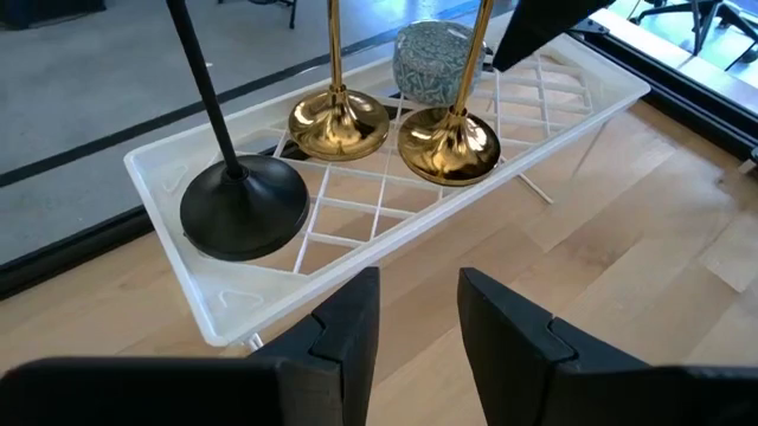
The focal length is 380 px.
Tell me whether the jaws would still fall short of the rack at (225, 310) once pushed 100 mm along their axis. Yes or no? no
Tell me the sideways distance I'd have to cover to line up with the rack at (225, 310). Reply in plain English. Close to 84 mm left.
